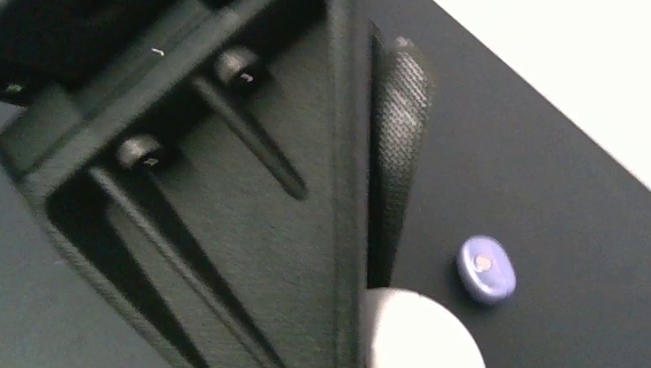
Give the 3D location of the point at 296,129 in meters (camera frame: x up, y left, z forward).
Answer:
(0.008, 0.004, 0.072)

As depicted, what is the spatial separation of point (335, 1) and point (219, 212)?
0.113 feet

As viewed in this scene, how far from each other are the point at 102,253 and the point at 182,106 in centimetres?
2.5

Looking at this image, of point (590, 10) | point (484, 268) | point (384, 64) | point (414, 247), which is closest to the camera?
point (384, 64)

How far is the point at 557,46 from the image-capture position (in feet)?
2.139

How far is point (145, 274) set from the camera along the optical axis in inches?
3.06

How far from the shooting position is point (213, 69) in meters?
0.069

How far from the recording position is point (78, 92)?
0.075 meters

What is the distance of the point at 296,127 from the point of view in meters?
0.072

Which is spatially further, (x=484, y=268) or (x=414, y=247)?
(x=414, y=247)

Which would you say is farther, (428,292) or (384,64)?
(428,292)

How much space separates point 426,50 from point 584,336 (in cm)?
41.7

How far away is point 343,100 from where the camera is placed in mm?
68

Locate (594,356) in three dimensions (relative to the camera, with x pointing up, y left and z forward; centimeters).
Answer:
(-14.9, -23.3, 41.0)

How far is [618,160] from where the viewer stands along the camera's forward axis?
2.069 ft

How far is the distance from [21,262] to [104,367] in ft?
0.348

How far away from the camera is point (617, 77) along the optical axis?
0.599 meters

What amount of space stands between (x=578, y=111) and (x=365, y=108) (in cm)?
68.1

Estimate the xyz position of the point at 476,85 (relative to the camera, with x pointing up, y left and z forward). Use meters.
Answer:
(0.130, -0.199, 0.648)

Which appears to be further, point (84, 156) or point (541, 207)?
point (541, 207)

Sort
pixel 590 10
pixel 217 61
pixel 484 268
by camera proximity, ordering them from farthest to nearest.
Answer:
pixel 590 10 → pixel 484 268 → pixel 217 61

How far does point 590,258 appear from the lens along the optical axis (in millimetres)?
483

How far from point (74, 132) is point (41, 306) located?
33.4cm
